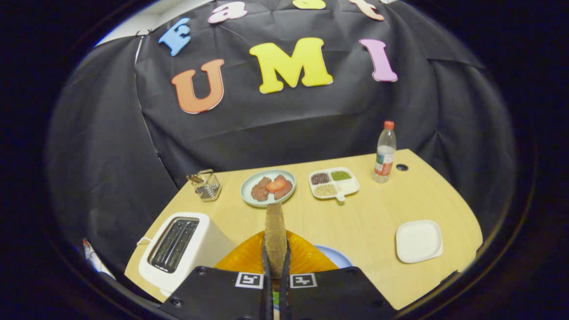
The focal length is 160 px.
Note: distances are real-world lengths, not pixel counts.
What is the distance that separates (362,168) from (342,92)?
1.368ft

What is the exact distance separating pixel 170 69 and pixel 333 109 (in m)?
0.95

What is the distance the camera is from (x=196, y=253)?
16.4cm

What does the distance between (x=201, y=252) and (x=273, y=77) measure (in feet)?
2.52

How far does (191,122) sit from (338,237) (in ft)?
2.86

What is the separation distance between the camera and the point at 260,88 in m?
0.67

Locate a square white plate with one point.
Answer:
(419, 241)

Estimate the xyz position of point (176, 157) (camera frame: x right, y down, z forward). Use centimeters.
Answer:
(-66.1, -2.2, 80.7)

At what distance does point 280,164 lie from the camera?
832 mm

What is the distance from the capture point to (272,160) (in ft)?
2.70

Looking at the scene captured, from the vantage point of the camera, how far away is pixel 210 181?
53.5cm

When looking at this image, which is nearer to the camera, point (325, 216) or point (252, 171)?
point (325, 216)

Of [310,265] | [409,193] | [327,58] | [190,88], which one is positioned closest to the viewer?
[310,265]

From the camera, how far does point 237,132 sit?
759mm

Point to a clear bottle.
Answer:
[385, 153]

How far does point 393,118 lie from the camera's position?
2.240ft

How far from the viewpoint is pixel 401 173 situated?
0.49 meters

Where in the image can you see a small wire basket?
[205, 184]

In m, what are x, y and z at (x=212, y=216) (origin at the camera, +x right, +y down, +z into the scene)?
(-0.240, 0.215, 0.458)

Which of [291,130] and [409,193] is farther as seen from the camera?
[291,130]

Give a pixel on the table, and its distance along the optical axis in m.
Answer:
(366, 218), 0.358 m
